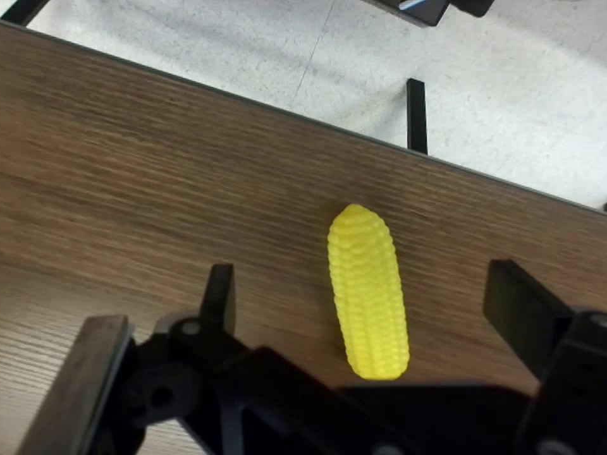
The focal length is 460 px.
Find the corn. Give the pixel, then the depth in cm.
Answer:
(368, 294), 22.1 cm

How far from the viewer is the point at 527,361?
5.45 inches

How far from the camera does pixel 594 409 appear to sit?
3.23 inches

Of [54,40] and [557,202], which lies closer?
[54,40]

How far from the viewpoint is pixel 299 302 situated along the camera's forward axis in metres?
0.252

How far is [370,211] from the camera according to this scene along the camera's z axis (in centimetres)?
21.9

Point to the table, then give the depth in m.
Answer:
[88, 177], 0.224 m

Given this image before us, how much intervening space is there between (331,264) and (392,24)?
2.645 ft

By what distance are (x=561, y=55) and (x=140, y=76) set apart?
0.942 metres

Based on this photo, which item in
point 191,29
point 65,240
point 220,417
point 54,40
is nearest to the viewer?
point 220,417

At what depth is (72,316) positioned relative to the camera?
248mm

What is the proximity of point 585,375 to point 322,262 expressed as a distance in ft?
0.521

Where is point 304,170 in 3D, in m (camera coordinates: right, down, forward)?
(0.000, -0.028, 0.228)

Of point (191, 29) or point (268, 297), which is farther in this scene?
point (191, 29)

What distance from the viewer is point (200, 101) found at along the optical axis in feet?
0.708

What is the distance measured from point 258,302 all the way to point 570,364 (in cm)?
17.4

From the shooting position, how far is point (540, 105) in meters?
0.948

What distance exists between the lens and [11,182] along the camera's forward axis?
0.732ft

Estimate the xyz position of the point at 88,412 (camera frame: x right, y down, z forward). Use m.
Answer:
(-0.039, 0.034, 0.083)
